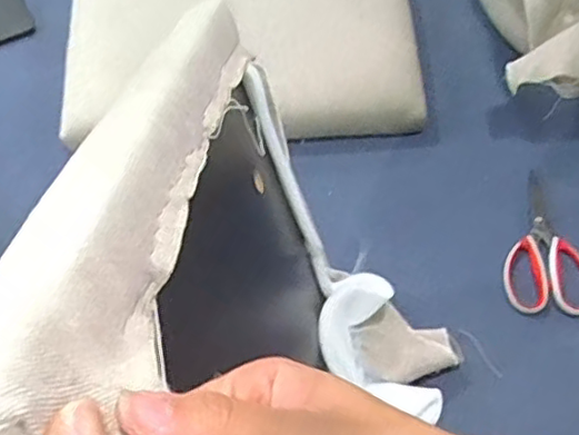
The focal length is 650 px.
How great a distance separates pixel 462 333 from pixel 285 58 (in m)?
0.393

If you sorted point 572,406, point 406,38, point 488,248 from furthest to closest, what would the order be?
point 406,38 → point 488,248 → point 572,406

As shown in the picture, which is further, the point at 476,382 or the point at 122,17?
the point at 122,17

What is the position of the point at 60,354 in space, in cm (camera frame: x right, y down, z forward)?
(-7.1, 4.2, 21.0)

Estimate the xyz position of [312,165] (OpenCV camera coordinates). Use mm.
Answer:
(30, -66, 807)

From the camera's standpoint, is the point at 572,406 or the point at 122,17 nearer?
the point at 572,406

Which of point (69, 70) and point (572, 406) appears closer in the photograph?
point (572, 406)

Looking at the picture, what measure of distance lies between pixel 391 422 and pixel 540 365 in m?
0.531

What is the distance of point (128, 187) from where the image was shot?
11.47 inches

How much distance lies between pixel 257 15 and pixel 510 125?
1.162 feet

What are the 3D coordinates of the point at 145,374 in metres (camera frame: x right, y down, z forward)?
(-0.050, 0.055, 0.237)

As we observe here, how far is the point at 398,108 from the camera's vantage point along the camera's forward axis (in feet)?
2.723

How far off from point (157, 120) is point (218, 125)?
0.095m

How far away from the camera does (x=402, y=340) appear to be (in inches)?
26.70

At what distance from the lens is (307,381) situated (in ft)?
0.829

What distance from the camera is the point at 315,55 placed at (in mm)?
812

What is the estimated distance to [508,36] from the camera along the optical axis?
2.958 ft

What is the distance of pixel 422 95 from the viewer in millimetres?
832

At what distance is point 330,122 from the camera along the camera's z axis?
843mm

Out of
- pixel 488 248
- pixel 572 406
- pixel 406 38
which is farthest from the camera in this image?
pixel 406 38

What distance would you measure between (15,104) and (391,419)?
2.471 feet

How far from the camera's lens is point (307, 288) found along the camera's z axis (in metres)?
0.621

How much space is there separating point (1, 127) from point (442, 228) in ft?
1.847
